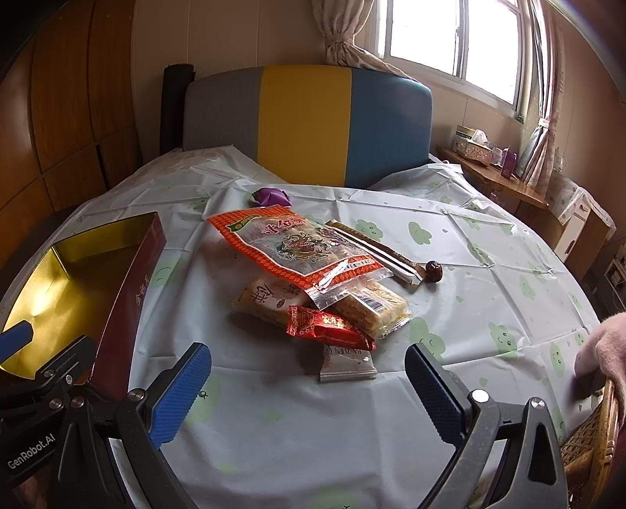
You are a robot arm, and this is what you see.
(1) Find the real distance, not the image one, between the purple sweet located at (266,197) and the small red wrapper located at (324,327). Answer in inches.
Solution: about 10.9 inches
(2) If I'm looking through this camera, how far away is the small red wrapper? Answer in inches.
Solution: about 7.8 inches
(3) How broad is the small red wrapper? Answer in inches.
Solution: about 1.1 inches
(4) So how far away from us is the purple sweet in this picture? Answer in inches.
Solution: about 15.5 inches
